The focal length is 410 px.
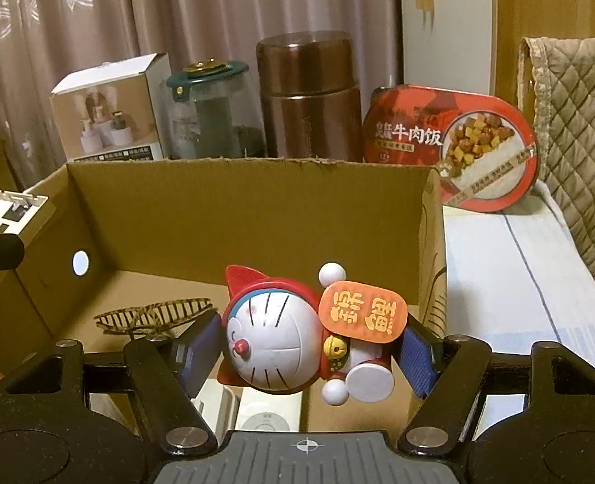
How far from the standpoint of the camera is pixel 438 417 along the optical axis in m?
0.06

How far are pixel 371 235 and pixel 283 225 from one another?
0.07 metres

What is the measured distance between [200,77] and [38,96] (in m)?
1.41

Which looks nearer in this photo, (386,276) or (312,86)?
(386,276)

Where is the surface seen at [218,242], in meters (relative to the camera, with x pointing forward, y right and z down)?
(0.344, -0.067, 0.000)

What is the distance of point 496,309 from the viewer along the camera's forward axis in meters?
0.32

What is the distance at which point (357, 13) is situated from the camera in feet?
3.87

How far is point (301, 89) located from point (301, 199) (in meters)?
0.17

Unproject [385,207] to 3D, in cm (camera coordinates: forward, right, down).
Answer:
(28.1, 6.1, -2.4)

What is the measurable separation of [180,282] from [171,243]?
4.5cm

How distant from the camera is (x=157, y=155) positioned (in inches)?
18.42

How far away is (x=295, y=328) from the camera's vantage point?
12.4 cm

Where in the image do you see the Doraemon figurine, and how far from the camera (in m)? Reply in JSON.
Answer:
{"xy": [286, 335], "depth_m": 0.123}

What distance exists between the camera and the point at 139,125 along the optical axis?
442 mm

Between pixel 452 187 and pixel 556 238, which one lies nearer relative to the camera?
pixel 556 238

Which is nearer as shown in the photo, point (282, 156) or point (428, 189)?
point (428, 189)

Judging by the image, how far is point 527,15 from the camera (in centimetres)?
40.9

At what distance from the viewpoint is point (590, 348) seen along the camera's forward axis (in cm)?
25.9
